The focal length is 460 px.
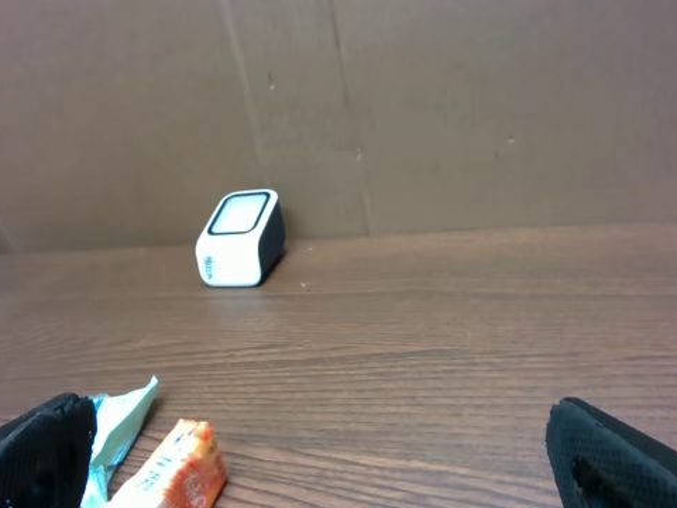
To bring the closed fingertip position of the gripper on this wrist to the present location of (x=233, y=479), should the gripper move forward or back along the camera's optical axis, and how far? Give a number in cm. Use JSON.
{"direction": "forward", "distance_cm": 21.8}

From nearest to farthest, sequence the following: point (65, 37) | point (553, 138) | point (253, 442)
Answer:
point (253, 442) → point (553, 138) → point (65, 37)

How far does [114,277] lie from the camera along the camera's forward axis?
26.76 inches

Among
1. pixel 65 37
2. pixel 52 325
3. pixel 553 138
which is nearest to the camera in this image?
pixel 553 138

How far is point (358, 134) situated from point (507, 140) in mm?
183

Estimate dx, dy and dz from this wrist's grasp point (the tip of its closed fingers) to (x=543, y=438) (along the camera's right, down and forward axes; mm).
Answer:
(136, 86, 206)

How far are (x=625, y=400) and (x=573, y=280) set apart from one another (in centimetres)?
16.6

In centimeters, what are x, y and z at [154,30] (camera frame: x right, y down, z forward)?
(-25.1, -30.5, 61.3)

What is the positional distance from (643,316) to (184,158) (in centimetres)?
61.3

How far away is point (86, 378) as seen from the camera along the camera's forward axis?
453 mm

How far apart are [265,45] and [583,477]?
0.599 meters

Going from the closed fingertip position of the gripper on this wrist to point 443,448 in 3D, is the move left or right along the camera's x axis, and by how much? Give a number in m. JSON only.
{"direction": "right", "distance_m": 0.072}

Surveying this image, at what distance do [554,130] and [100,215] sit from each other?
2.381ft

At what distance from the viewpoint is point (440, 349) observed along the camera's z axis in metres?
0.400

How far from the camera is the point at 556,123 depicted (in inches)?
20.71

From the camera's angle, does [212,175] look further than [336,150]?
Yes

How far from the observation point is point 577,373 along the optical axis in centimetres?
34.6

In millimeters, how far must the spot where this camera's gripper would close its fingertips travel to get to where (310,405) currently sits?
285

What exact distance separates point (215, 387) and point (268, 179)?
34.5cm

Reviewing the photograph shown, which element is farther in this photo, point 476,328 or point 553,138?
point 553,138

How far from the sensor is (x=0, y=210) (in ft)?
2.862

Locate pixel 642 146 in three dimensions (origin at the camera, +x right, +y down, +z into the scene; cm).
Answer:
(33.9, -12.1, 51.2)

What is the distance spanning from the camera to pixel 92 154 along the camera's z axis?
0.742 meters

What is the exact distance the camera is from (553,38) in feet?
1.608

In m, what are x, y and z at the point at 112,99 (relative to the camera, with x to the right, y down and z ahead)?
(-0.344, -0.235, 0.684)

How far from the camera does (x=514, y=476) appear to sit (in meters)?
0.280

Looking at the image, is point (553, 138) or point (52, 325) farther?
point (52, 325)
